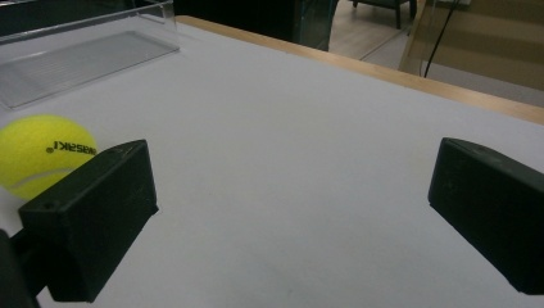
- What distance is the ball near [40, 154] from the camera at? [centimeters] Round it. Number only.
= 19
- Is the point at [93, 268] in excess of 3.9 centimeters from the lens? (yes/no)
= yes
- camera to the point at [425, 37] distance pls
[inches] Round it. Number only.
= 53
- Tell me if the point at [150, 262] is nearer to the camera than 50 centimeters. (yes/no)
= yes
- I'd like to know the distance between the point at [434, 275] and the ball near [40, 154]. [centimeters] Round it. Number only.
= 28
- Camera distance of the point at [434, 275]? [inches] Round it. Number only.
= 7
